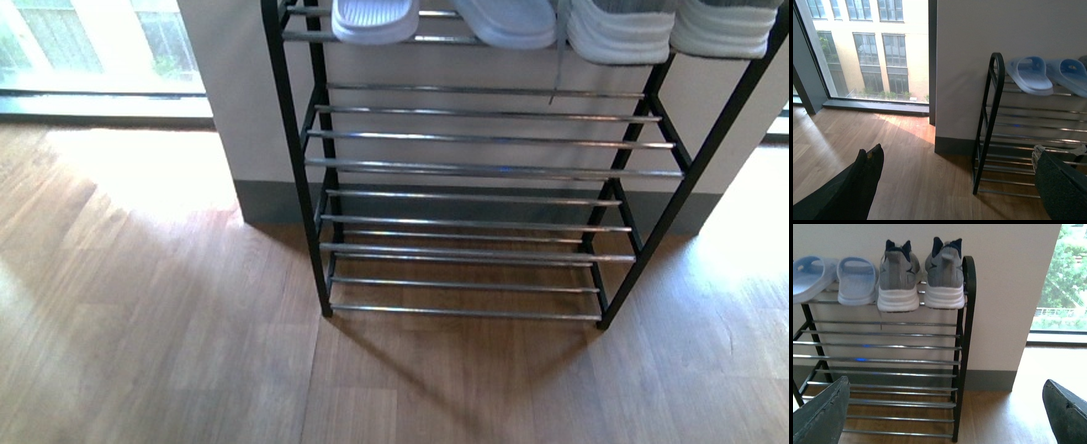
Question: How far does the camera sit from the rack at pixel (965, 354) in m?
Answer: around 0.507 m

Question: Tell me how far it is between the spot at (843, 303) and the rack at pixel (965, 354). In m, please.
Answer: around 0.278 m

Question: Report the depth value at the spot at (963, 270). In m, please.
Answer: around 0.451 m

